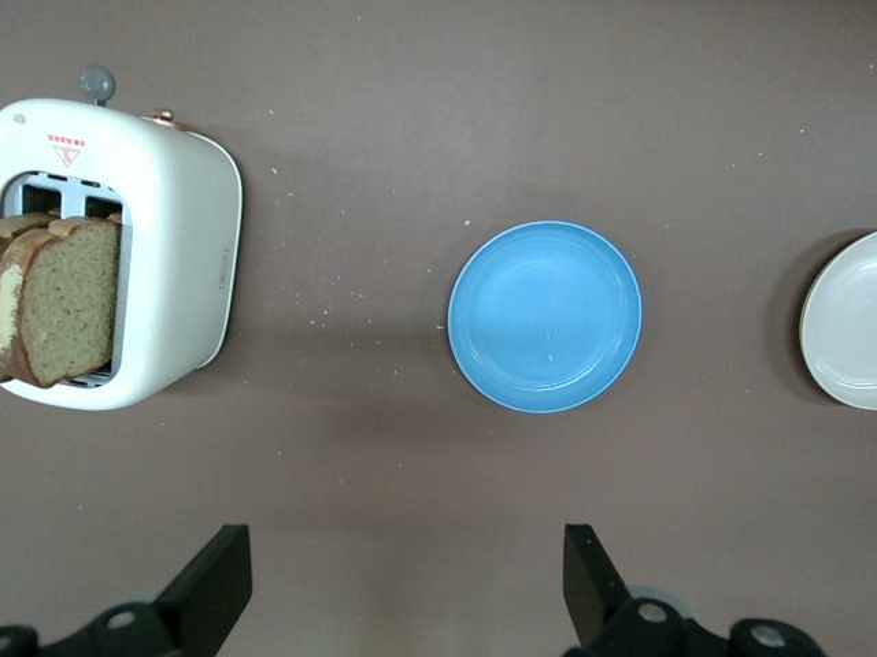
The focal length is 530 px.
Of the white toaster and the blue plate at [546, 304], the object closer to the gripper's fingertips is the white toaster.
If the blue plate at [546, 304] were picked up and set down at the bread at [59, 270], it would have traveled across the image to the left.
In image terms, the vertical direction the bread must move to reach the white toaster is up.
the bread is the destination; in depth from the camera, the blue plate at [546, 304] goes closer
